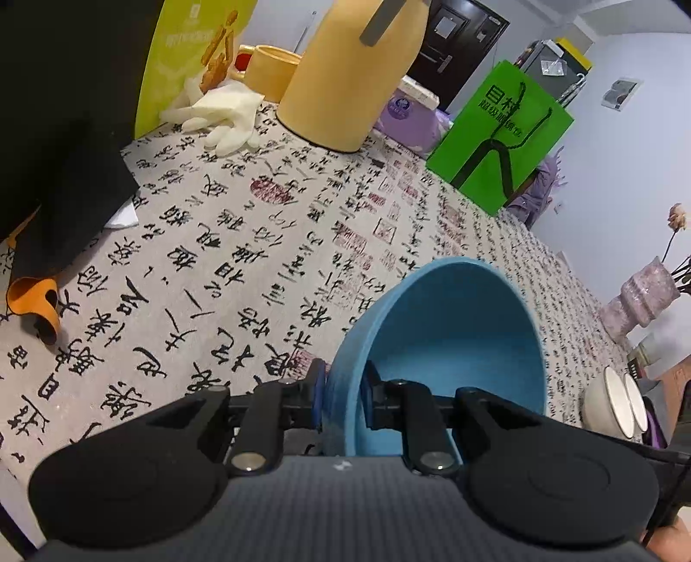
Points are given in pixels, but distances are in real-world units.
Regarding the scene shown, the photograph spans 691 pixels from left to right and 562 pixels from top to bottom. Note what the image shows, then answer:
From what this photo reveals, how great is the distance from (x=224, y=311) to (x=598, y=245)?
1.744 metres

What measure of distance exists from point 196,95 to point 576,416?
0.639 m

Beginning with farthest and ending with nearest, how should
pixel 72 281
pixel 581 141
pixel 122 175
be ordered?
1. pixel 581 141
2. pixel 122 175
3. pixel 72 281

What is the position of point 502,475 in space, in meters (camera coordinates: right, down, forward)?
(0.031, 0.036, 0.049)

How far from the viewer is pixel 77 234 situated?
16.1cm

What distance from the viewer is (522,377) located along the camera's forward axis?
0.177 metres

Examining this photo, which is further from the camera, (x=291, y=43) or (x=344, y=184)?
(x=291, y=43)

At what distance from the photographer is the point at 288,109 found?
39.7cm

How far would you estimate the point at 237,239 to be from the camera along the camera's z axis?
0.248 meters

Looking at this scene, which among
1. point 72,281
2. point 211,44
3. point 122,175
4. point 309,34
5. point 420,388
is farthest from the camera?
point 309,34

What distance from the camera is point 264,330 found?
0.692 feet

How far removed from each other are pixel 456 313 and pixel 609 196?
6.143ft

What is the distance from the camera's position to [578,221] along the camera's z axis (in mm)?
1497

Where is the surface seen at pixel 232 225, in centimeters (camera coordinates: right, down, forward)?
(-9.3, -5.2, 25.4)

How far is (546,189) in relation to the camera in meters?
1.107

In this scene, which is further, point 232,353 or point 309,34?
point 309,34

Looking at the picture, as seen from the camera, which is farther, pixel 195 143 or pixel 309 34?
pixel 309 34

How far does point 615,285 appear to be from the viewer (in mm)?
1046

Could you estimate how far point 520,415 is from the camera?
7.3cm

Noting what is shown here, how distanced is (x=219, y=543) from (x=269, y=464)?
0.022 metres

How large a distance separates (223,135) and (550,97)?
1.787 ft

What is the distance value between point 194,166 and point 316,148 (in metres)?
0.185

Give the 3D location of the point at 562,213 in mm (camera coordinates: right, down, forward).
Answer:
(1391, -471, 1678)
